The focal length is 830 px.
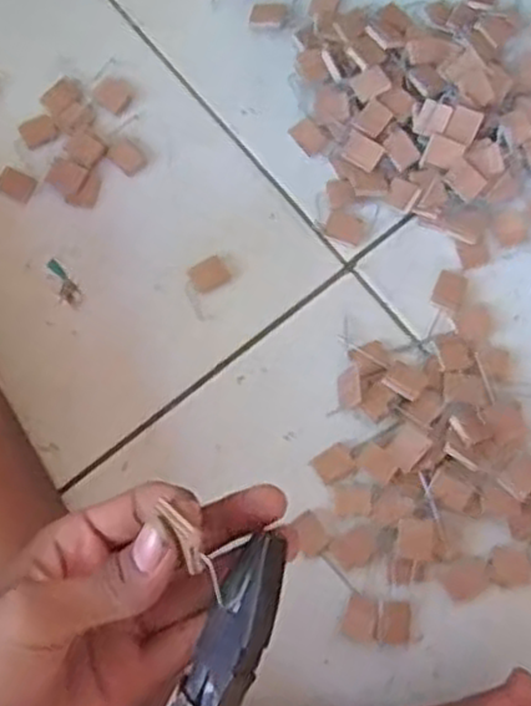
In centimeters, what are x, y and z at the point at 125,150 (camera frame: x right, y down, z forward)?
(-9.8, -14.2, 56.8)

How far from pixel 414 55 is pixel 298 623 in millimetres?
391

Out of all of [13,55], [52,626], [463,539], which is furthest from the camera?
[13,55]

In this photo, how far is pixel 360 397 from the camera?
20.95 inches

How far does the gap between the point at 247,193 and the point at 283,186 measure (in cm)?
2.6

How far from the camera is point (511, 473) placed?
53.0 centimetres

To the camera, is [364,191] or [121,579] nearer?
[121,579]

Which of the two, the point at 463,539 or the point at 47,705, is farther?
the point at 463,539

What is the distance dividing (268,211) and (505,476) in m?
0.230

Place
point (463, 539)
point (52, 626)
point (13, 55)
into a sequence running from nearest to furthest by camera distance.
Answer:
point (52, 626) < point (463, 539) < point (13, 55)

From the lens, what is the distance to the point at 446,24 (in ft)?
1.973

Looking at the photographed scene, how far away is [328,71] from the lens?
0.578 meters

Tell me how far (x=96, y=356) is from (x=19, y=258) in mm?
84

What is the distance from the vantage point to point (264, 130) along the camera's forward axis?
0.577 meters

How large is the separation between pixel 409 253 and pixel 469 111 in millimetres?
106

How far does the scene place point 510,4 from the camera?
62.2cm

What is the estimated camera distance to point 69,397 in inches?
21.00

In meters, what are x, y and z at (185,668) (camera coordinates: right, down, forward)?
(-0.030, 0.117, 0.314)

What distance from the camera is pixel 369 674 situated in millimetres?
508

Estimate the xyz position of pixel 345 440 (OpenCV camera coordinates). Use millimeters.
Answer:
(50, 55, 534)

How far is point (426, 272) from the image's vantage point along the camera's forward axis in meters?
0.562

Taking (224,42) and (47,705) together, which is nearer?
(47,705)

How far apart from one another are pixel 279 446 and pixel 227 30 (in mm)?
301
